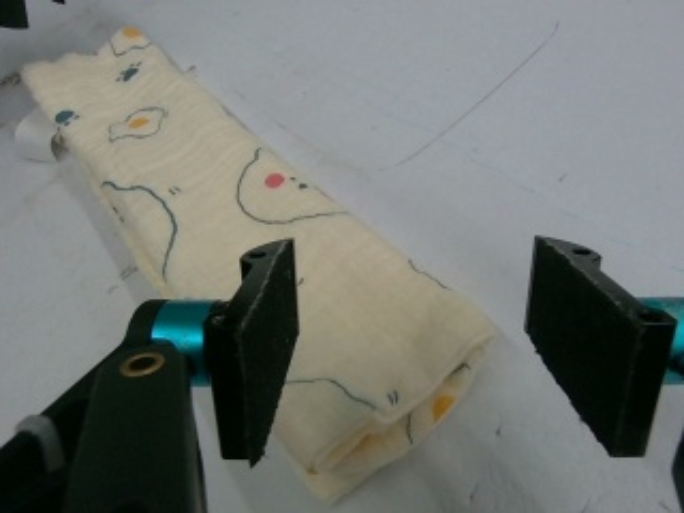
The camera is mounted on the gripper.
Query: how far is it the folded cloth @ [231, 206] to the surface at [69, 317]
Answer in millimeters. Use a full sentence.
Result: The straight-line distance between the folded cloth @ [231, 206] and the surface at [69, 317] is 88mm.
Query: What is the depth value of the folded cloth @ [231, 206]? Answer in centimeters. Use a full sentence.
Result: In camera coordinates, the folded cloth @ [231, 206] has a depth of 17.9cm.
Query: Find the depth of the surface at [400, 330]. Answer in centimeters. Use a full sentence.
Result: Along the camera's viewing axis, the surface at [400, 330] is 14.0cm out.
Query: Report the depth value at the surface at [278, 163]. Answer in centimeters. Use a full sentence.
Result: The range from the camera to the surface at [278, 163] is 18.9cm.
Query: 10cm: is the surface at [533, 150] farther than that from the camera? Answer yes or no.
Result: yes
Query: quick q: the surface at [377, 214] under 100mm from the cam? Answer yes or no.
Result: no
